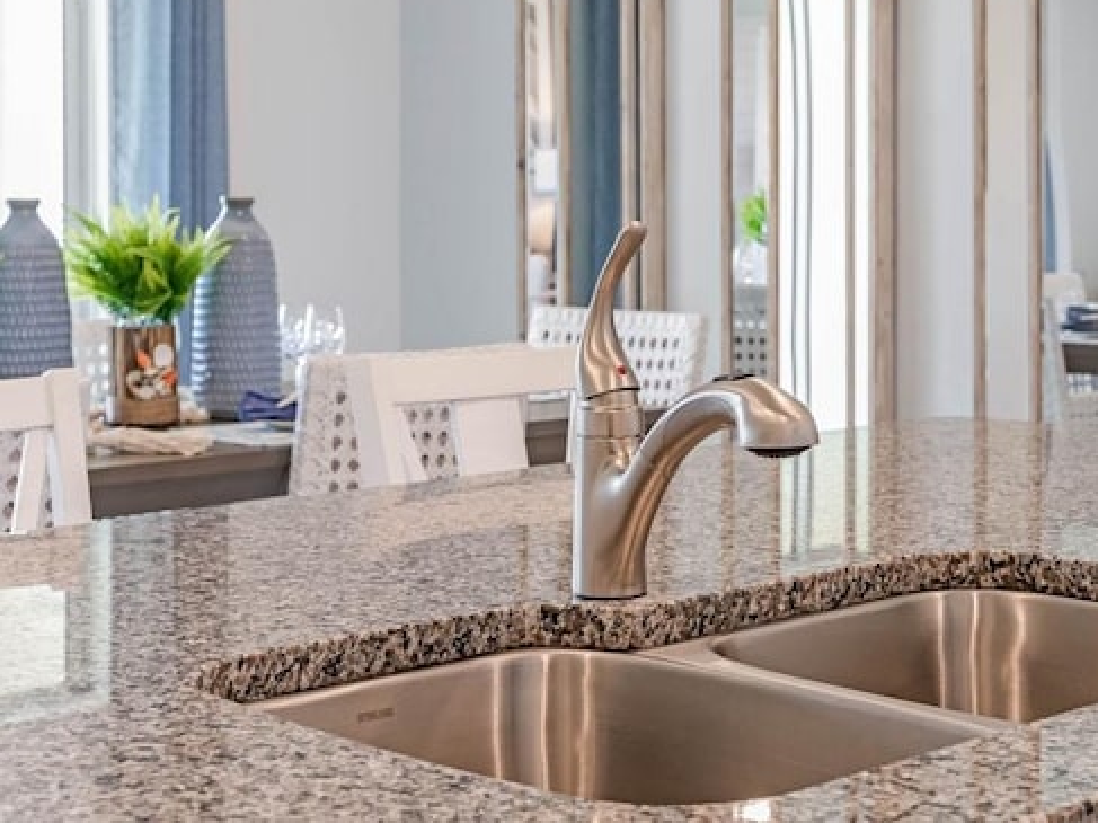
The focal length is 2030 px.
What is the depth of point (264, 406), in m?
3.762
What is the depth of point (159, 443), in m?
3.311
